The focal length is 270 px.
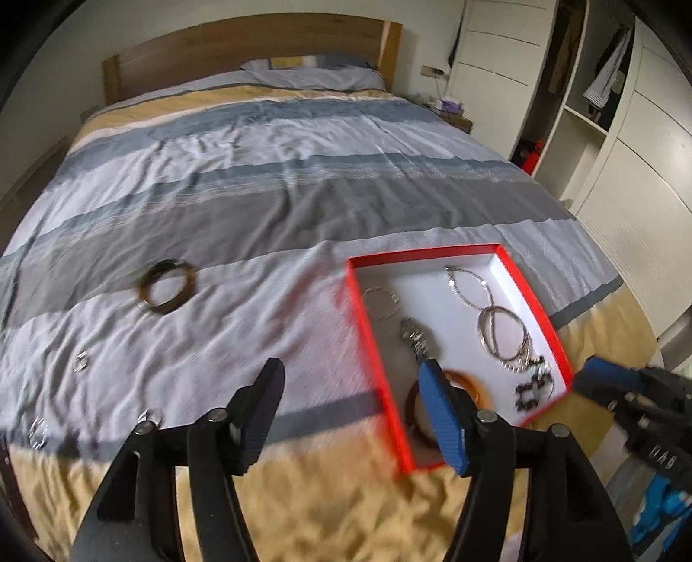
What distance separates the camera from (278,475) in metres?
0.16

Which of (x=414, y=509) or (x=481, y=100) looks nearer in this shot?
(x=414, y=509)

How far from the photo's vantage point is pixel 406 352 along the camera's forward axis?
24.7cm

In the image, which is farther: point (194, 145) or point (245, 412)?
point (194, 145)

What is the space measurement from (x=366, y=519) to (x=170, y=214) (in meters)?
0.45

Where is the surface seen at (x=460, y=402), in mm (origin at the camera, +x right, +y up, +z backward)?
(38, -38, -82)

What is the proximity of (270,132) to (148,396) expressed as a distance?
646 millimetres

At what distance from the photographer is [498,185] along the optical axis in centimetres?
50.4

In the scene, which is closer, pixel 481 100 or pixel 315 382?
pixel 315 382

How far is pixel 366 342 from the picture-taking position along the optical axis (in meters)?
0.23

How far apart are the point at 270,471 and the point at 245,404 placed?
134 mm

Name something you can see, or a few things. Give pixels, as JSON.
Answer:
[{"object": "white floor", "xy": [368, 320]}, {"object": "white wardrobe", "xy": [627, 164]}, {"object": "wooden headboard", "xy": [242, 48]}, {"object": "dark bangle", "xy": [167, 288]}]

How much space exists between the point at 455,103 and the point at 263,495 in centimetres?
206.8

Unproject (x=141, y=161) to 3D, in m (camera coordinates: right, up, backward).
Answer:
(-0.531, 0.336, -0.448)

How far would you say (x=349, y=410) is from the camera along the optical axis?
207 mm

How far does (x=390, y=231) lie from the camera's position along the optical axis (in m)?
0.35

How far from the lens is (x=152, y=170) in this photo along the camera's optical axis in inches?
16.45

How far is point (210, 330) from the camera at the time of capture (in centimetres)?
23.1
